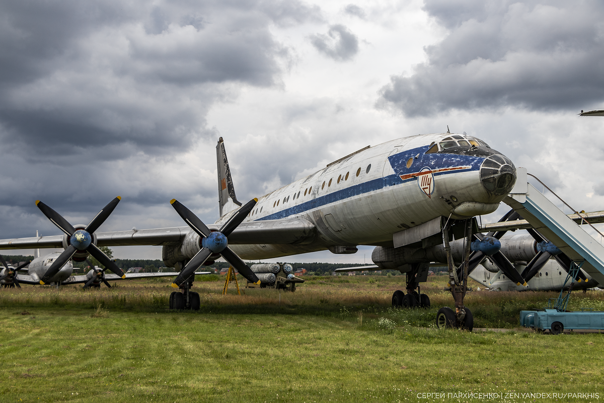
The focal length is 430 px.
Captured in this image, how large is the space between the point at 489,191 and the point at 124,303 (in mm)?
16337

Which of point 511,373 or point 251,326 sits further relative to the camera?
point 251,326

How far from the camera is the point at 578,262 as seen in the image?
1473 cm

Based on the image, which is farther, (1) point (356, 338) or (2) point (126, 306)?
(2) point (126, 306)

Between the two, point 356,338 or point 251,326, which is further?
point 251,326

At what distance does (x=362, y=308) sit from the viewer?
1917 centimetres

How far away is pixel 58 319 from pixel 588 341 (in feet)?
52.4

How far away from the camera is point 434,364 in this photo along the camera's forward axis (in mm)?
8258

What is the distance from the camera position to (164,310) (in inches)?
715

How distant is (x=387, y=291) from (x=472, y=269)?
18772mm

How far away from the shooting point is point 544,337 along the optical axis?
37.6ft

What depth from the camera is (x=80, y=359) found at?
8.38 meters

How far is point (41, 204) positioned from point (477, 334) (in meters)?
17.1

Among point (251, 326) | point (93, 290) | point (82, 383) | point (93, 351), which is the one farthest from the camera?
point (93, 290)

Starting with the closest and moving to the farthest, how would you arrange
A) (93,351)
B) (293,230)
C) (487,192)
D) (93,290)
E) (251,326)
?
1. (93,351)
2. (487,192)
3. (251,326)
4. (293,230)
5. (93,290)

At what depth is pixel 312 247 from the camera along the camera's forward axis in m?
19.3

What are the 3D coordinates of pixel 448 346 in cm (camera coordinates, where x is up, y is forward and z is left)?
(-338, 1009, -343)

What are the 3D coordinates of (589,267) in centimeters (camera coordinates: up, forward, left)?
(-223, 1466, -976)

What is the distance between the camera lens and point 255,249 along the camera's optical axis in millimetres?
22016

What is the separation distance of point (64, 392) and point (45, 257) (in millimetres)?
36120

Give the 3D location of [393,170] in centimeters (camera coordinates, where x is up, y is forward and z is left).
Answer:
(96, 1336, -284)

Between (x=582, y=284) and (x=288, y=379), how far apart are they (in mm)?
26393

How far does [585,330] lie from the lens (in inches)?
488
